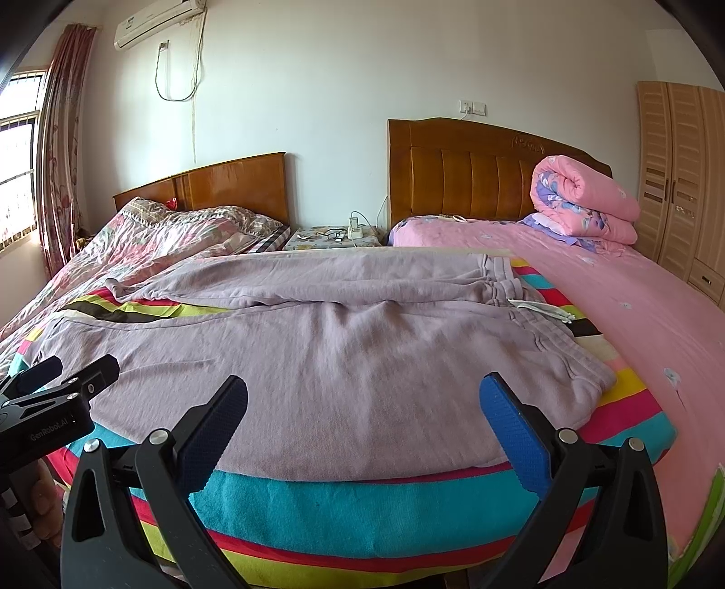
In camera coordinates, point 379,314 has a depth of 0.36 m.
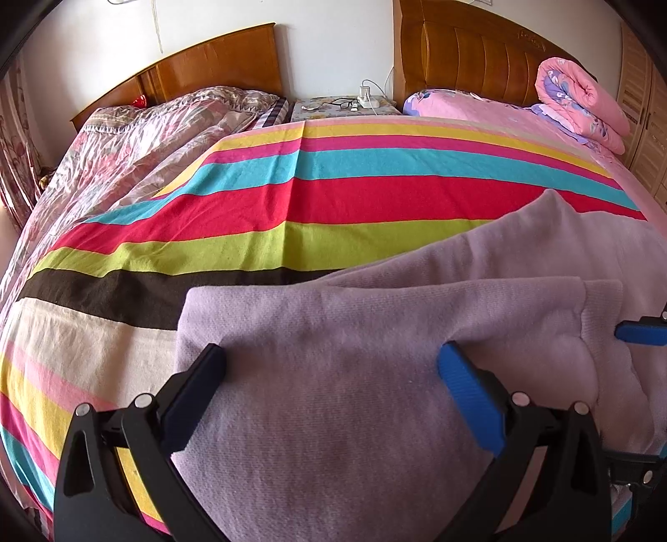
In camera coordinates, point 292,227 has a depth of 0.19 m.
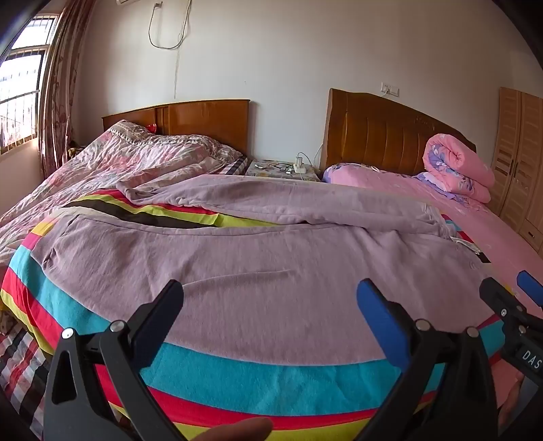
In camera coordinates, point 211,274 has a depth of 0.27 m.
